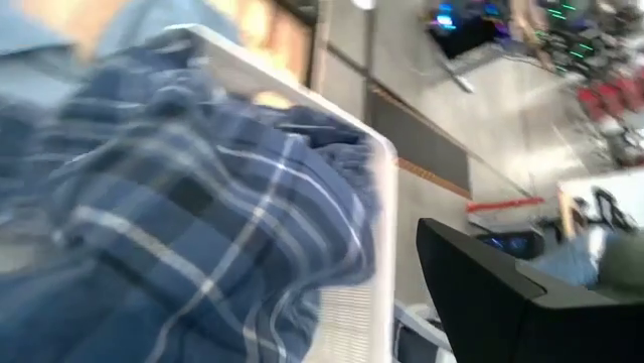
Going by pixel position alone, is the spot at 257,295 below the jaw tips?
Yes.
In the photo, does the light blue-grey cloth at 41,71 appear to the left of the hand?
Yes
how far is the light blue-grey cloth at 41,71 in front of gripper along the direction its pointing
Measured along the approach axis, the fingertips are short of the light blue-grey cloth at 41,71 by 21.7cm.
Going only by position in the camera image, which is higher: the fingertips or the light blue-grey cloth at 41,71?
In the camera image, the light blue-grey cloth at 41,71 appears higher than the fingertips.
